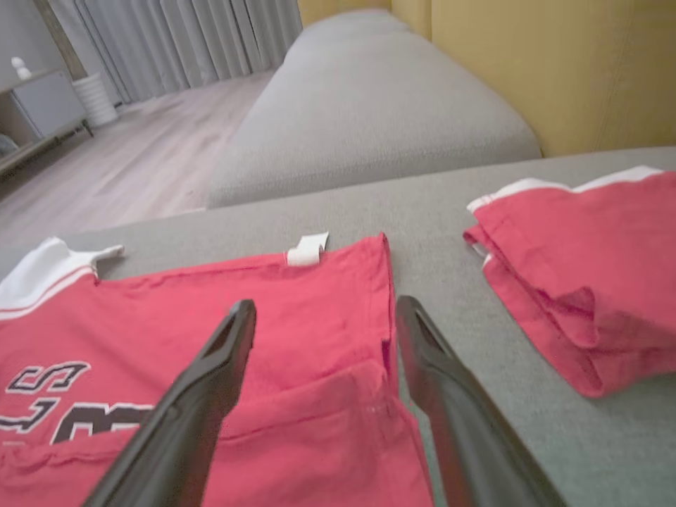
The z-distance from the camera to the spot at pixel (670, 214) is 22.0 centimeters.
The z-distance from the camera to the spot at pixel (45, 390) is 22.2 centimeters.
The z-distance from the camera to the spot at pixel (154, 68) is 335.0 centimeters.
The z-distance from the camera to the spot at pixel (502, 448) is 6.0 centimeters.
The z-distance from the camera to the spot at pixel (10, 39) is 235.8 centimeters.
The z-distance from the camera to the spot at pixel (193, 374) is 7.7 centimeters.
